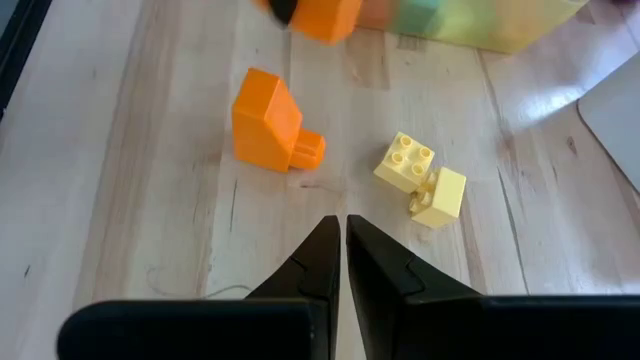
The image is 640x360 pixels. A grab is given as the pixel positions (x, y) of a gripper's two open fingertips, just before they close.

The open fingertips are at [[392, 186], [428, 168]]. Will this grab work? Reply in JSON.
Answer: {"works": false, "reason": "finger_hits_object"}

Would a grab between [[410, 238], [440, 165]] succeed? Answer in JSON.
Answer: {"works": true}

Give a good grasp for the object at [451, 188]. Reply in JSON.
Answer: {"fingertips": [[376, 142], [451, 227]]}

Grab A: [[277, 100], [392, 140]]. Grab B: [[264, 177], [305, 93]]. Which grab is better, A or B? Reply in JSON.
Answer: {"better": "B", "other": "finger_hits_object"}

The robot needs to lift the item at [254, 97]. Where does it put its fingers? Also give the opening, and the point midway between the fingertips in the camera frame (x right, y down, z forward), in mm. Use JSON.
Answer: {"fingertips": [[203, 127], [330, 134]], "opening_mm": 80, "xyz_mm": [-32, -30, 207]}

